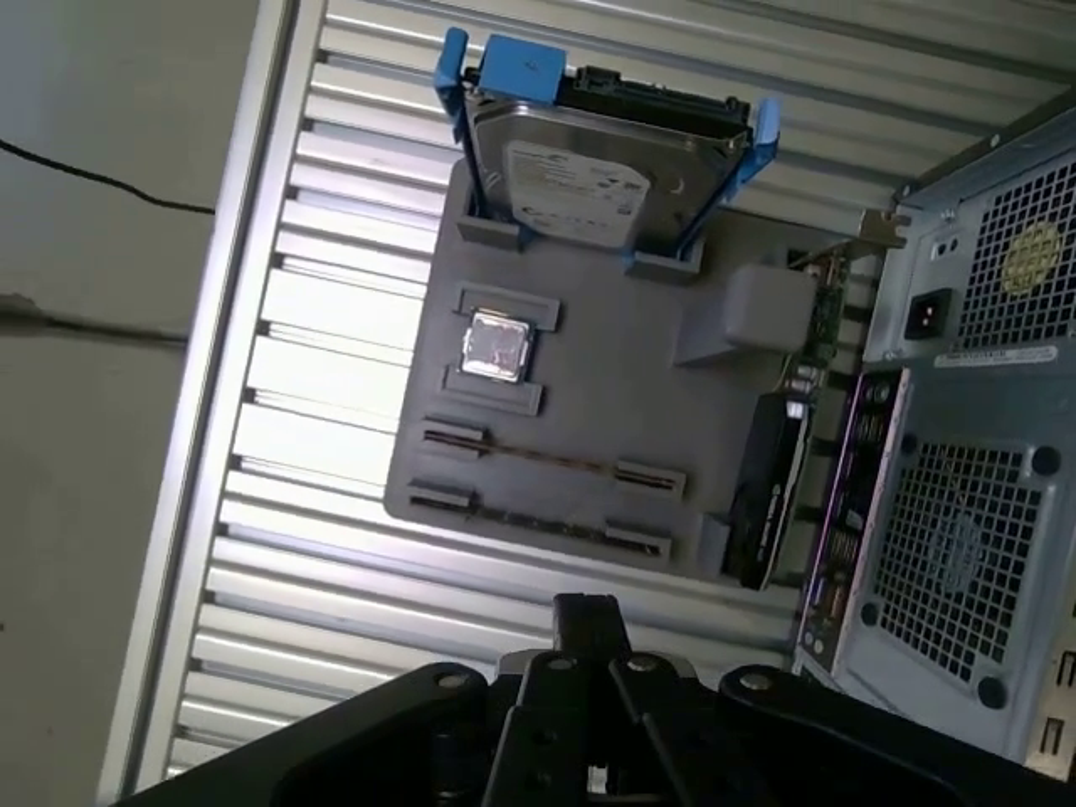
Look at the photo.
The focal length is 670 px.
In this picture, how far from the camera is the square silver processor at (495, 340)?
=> 36.0 cm
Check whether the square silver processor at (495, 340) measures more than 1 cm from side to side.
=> Yes
